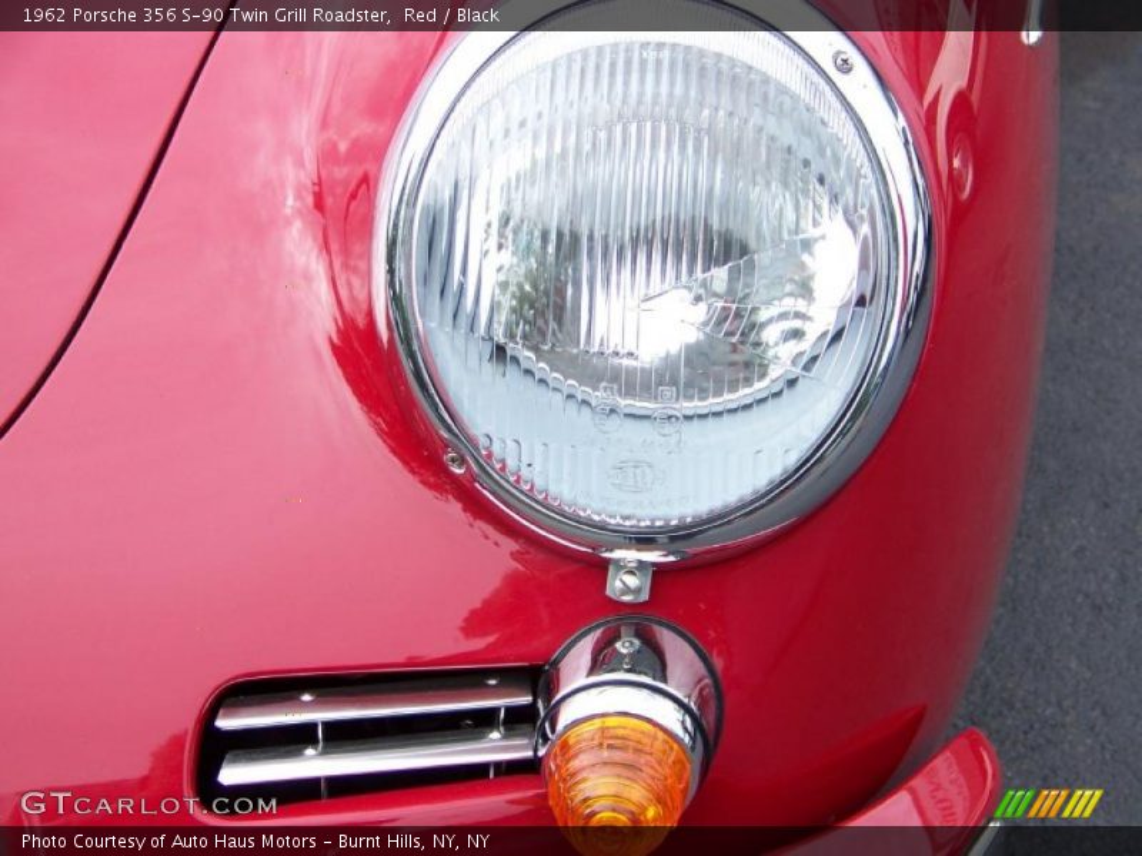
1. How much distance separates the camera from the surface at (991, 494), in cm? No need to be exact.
The depth is 68 cm.
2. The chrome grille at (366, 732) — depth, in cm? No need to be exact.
The depth is 66 cm.
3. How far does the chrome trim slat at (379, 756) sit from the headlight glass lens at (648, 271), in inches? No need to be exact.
About 7 in apart.
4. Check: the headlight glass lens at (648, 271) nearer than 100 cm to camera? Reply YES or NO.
YES.
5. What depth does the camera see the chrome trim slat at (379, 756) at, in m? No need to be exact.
Looks like 0.63 m.
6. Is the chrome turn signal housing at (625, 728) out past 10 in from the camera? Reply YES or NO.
YES.
